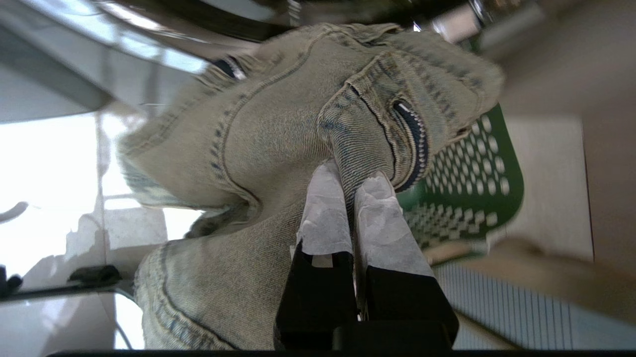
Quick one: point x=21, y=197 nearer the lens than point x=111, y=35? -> No.
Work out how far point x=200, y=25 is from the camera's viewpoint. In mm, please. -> 320 millimeters.
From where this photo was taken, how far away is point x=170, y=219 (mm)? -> 728 millimeters.
